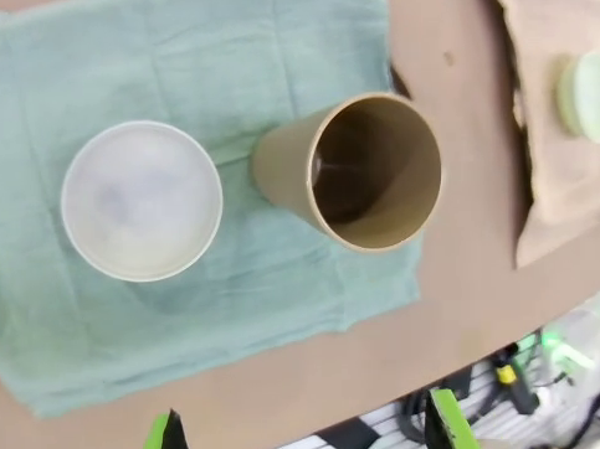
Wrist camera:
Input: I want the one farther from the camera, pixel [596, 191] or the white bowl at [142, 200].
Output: Pixel [596, 191].
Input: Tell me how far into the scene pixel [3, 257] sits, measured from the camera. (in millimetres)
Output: 311 millimetres.
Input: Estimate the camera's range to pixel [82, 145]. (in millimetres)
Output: 326 millimetres.
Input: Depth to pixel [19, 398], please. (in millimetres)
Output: 334 millimetres.
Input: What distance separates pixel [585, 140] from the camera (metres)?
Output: 0.53 metres.
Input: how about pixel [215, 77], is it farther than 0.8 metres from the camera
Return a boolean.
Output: False
